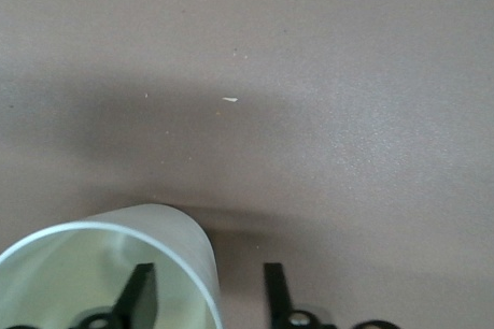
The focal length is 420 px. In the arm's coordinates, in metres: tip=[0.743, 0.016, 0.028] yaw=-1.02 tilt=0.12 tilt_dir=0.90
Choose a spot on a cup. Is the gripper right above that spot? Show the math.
Cup: at (67, 272)
Going straight down, the gripper lands at: (211, 272)
Offset right in the picture: about -0.057 m
Offset up in the picture: about 0.005 m
Picture right, in the arm's axes = (cos(yaw), sin(yaw)) = (cos(-1.02), sin(-1.02)) = (0.523, -0.852)
Picture up, in the arm's axes = (-sin(yaw), cos(yaw)) = (0.852, 0.523)
Move = offset right * picture right + offset up * picture up = -0.057 * (0.523, -0.852) + 0.005 * (0.852, 0.523) = (-0.026, 0.051) m
Target = tip + move = (0.743, 0.016) + (-0.026, 0.051) = (0.717, 0.067) m
Length of the move = sqrt((-0.026)^2 + 0.051^2) = 0.057 m
Lined up (within 0.02 m)? 0.057 >= 0.02, so no
